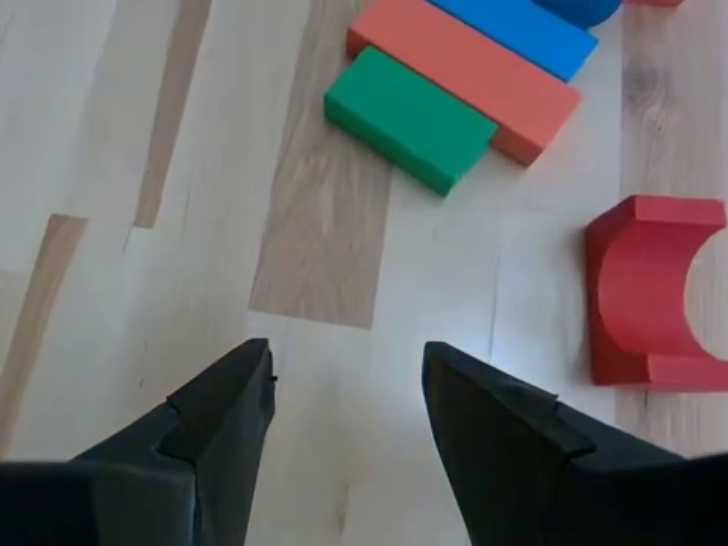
Query: Select the object farther from the gripper's fingertips: the green bar seen at (387, 105) or the blue bar seen at (555, 44).
(1) the blue bar (2) the green bar
Result: 1
Query: Based on this photo, does the orange bar seen at (522, 97) appear right of the end effector?
(1) No (2) Yes
Result: 2
Query: Which horizontal way, in image terms, does the red arch need to be moved to align with the gripper?
(1) left (2) right
Result: 1
